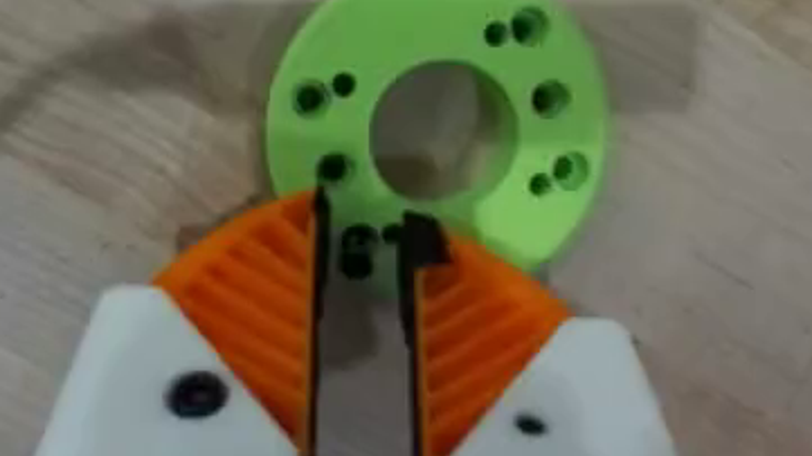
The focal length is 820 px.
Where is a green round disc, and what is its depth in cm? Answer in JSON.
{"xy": [435, 10], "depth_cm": 19.9}
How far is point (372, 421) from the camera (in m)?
0.232
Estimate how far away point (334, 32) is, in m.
0.199
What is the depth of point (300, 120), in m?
0.201
